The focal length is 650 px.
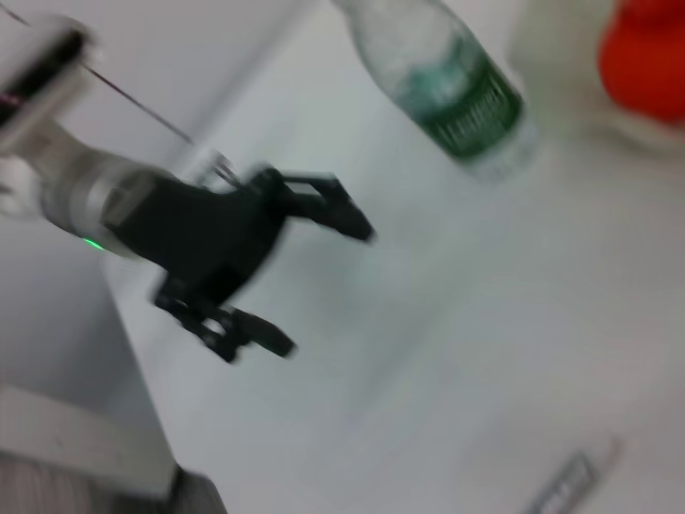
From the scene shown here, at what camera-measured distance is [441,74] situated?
1.201 ft

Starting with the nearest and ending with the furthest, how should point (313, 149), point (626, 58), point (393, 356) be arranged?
point (626, 58), point (393, 356), point (313, 149)

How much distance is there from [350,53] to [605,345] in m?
0.454

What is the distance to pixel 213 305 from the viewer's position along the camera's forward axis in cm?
34.0

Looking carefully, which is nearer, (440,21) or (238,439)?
(440,21)

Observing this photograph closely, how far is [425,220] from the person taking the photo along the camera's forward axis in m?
0.467

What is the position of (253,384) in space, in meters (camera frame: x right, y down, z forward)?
(-0.075, 0.098, 0.505)

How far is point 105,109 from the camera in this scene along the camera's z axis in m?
0.771

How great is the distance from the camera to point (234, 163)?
28.84 inches

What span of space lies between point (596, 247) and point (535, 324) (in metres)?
0.054

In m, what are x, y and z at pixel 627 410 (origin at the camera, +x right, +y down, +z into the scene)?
(0.128, 0.070, 0.301)

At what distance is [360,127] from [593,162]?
0.813 feet

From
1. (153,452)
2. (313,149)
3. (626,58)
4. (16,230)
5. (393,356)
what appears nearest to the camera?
(626,58)

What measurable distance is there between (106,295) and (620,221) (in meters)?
0.704

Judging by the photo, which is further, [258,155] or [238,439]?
[258,155]

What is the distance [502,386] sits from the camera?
1.154 feet

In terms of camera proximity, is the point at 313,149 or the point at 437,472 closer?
the point at 437,472

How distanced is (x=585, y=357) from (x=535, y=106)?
0.149m

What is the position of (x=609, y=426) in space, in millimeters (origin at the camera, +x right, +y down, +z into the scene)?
(120, 78, 303)

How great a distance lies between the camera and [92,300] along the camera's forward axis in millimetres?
868

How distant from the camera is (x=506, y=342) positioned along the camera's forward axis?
0.365 metres

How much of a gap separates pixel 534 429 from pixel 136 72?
63.5cm

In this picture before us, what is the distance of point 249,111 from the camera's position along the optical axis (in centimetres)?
77.5
